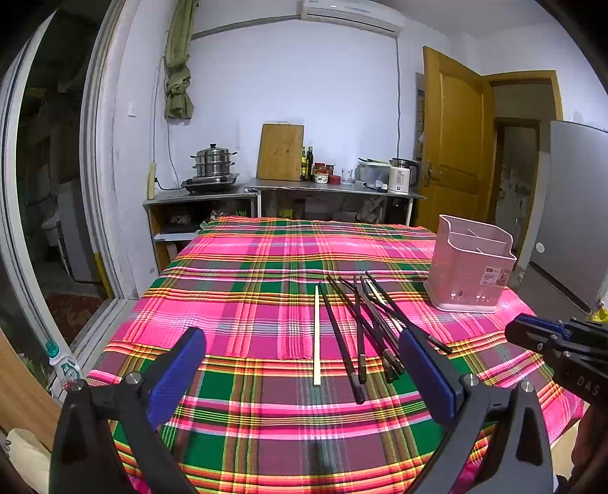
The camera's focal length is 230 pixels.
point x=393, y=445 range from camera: 0.149 meters
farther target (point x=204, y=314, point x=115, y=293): point x=115, y=293
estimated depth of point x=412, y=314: 0.326 meters
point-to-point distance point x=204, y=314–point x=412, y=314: 0.312 meters
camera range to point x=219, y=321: 0.301 meters
